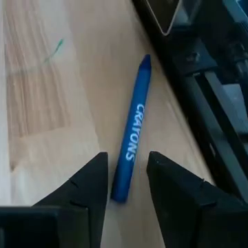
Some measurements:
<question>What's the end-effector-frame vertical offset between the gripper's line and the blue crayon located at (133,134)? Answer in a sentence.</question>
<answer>Relative to where the jaws point in the wrist view, the blue crayon located at (133,134) is 1.2 centimeters up.</answer>
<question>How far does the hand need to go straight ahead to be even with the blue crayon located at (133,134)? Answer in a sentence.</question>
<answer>The fingertips would draw level with the blue crayon located at (133,134) after a forward move of 1.0 centimeters.</answer>
